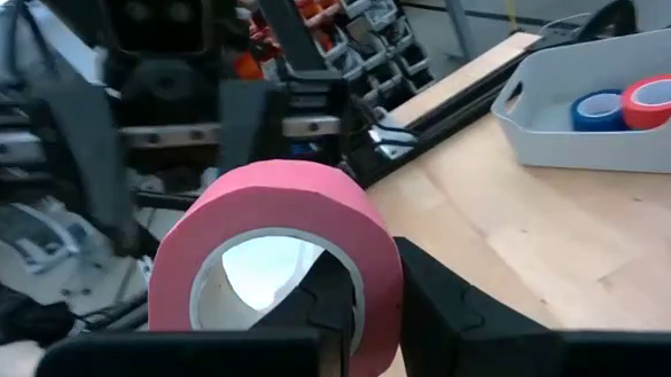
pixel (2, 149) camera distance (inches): 6.2
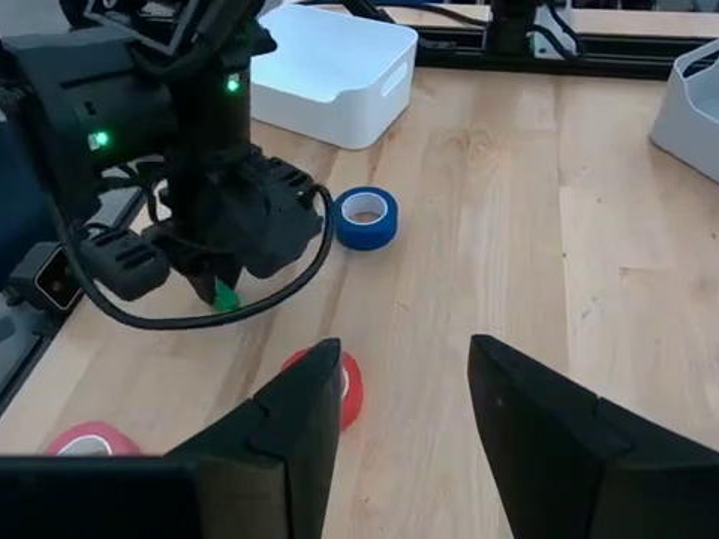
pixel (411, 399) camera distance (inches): 14.1
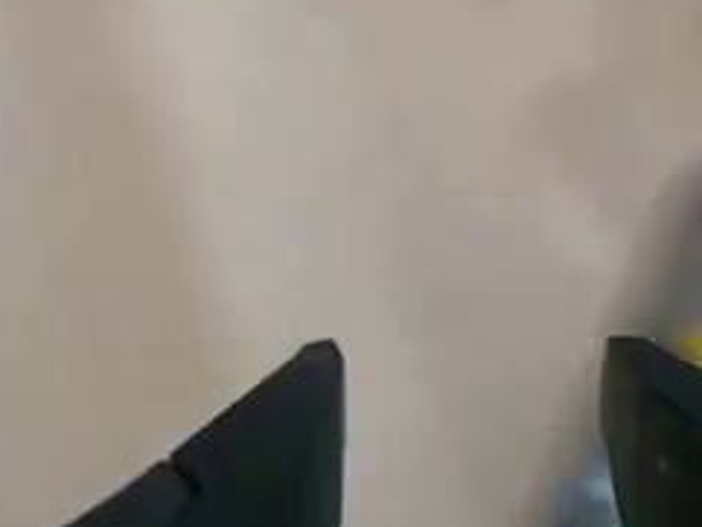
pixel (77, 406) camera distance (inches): 10.2
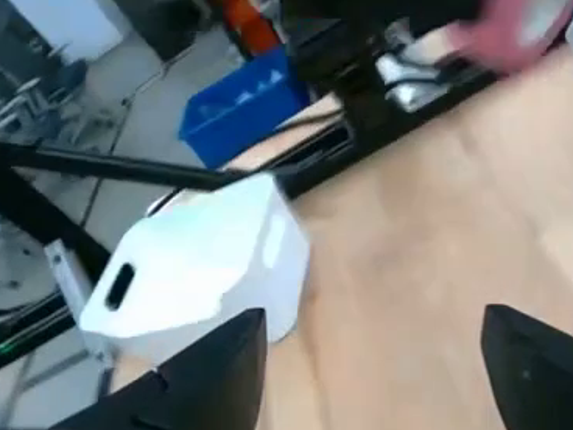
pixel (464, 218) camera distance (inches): 15.9
